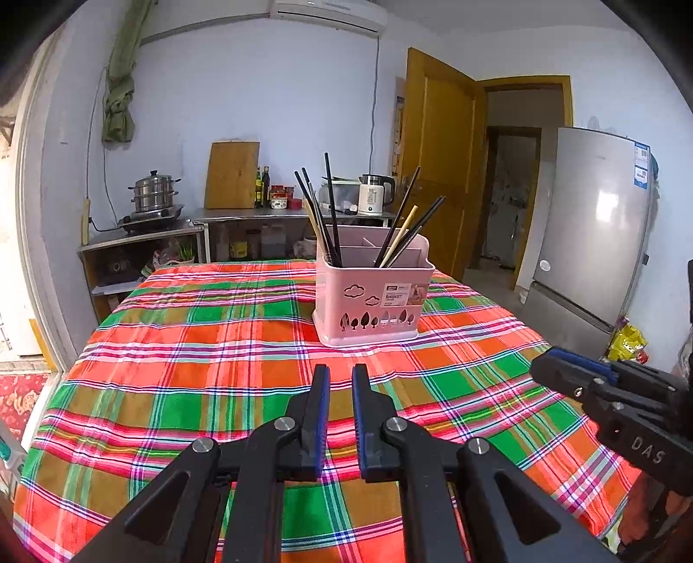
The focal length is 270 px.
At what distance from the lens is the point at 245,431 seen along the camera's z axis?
21.3cm

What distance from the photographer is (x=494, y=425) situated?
232mm

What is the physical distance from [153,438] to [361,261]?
0.323 m

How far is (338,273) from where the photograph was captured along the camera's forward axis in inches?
11.96

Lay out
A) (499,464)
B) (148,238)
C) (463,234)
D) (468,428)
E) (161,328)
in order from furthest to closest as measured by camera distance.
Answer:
(463,234), (148,238), (161,328), (468,428), (499,464)

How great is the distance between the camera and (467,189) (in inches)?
70.13

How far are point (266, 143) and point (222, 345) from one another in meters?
1.605

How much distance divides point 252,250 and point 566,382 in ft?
5.564

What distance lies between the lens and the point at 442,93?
133.5cm

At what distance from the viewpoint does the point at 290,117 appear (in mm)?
1421

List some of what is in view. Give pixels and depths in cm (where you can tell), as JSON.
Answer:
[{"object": "plaid tablecloth", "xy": [216, 347], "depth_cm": 31.3}, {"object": "pink utensil basket", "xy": [370, 303], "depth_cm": 33.6}, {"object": "counter", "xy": [260, 215], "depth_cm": 127.8}, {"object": "fridge", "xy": [593, 234]}, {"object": "steamer pot", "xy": [152, 195], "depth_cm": 104.0}, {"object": "yellow door", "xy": [437, 160], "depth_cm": 157.1}]

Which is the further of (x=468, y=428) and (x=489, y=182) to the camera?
(x=489, y=182)

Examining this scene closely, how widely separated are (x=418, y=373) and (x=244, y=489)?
28.7 centimetres

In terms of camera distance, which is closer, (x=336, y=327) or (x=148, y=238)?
(x=336, y=327)

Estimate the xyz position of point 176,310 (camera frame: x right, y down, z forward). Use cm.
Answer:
(-27.1, 1.2, 37.3)

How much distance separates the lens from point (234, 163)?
1386 mm

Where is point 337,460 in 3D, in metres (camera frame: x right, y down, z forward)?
(-0.005, 0.133, 0.198)

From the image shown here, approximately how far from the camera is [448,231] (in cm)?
187.9
